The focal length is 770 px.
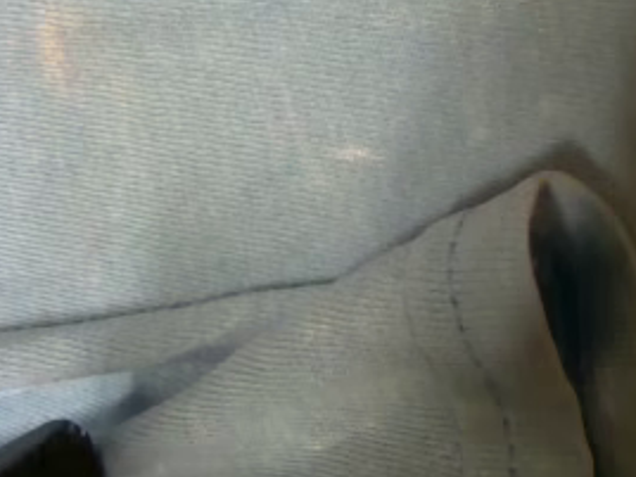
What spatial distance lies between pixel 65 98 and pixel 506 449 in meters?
0.065

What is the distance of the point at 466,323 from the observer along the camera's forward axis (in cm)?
8.5

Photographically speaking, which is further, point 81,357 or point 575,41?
point 81,357

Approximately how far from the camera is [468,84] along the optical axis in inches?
3.28

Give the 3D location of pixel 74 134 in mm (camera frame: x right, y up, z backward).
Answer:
(-28, 13, -97)

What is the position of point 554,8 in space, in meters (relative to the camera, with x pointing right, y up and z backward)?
(0.025, 0.025, -0.079)

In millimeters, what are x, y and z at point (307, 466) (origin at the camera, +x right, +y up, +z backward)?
(-1, -26, -91)

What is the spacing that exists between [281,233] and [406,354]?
0.020 m

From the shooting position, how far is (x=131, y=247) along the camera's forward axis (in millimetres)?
97

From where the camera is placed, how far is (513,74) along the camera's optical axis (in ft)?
0.268

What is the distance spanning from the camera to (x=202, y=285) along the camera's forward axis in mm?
97

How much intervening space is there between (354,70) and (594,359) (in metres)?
0.043

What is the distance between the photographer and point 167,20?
0.298 ft

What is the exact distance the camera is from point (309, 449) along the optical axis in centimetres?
9.1

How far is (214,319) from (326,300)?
14mm

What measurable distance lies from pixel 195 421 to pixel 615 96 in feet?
0.203

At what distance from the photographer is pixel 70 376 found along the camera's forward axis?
0.103 meters

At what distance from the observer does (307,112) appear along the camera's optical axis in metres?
0.089

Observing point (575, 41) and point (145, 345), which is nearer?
point (575, 41)
